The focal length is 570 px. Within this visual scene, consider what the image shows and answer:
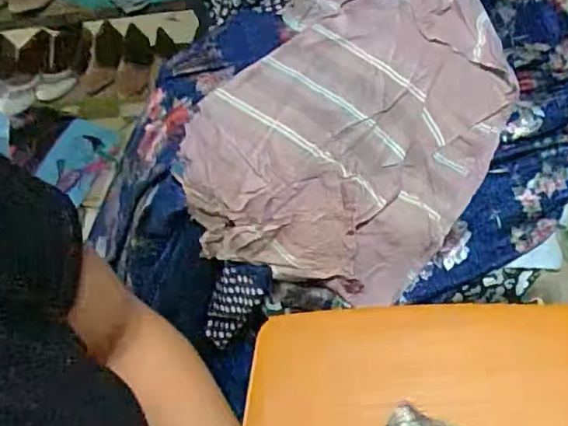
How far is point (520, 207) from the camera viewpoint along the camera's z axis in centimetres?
78.6

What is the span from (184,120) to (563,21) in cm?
59.9

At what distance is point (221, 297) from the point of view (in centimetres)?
96.1

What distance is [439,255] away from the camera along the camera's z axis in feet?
2.562

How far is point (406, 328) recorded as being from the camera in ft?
2.053

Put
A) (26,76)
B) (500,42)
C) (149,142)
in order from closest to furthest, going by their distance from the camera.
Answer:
(500,42) → (149,142) → (26,76)

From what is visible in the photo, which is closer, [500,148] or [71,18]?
[500,148]

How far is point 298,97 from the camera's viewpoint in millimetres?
799

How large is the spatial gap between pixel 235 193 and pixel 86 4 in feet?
2.115

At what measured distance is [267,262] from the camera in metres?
0.797

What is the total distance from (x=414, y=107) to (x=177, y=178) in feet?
1.133

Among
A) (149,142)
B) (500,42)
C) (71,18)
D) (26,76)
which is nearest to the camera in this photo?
(500,42)

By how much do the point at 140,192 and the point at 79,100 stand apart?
1.020 metres

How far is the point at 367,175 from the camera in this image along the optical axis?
2.506 feet

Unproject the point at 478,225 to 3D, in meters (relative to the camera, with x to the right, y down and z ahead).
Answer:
(0.274, 0.019, 0.785)

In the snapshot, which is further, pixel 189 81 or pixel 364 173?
pixel 189 81

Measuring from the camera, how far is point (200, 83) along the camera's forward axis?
3.030 feet

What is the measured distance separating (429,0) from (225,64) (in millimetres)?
326

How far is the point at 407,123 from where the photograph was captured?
763 mm

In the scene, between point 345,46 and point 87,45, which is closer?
point 345,46

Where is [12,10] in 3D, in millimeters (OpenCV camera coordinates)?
(-534, -406, 1222)

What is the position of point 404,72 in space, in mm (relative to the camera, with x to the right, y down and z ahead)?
(165, -193, 768)

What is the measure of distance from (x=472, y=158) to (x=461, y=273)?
161 mm
